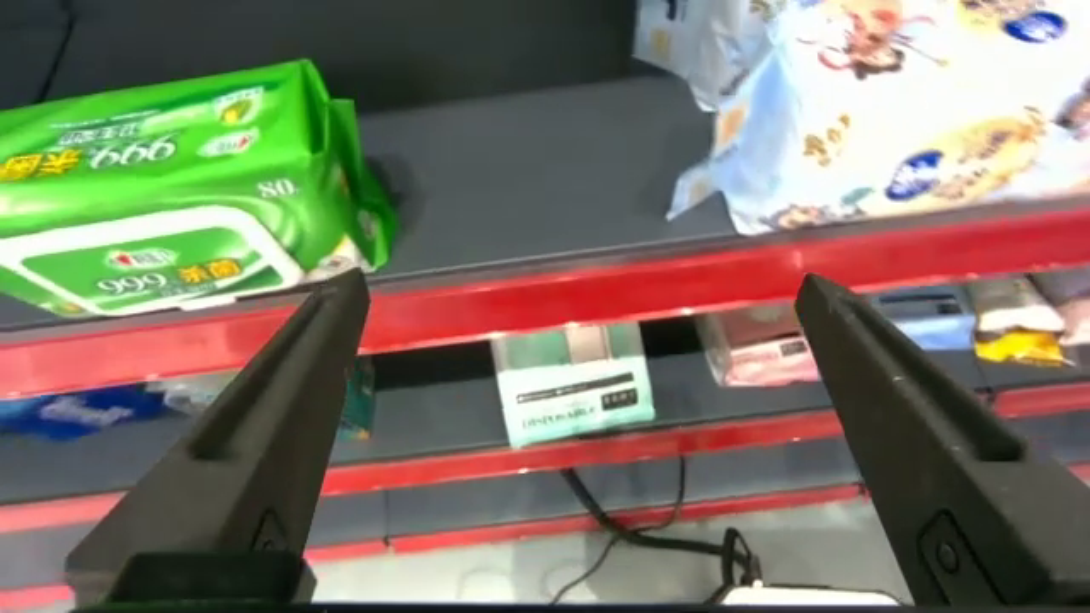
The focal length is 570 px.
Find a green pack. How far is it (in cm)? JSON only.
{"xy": [171, 188], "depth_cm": 23.1}
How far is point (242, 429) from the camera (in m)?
0.087
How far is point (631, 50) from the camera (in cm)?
39.1
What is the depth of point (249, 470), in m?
0.079
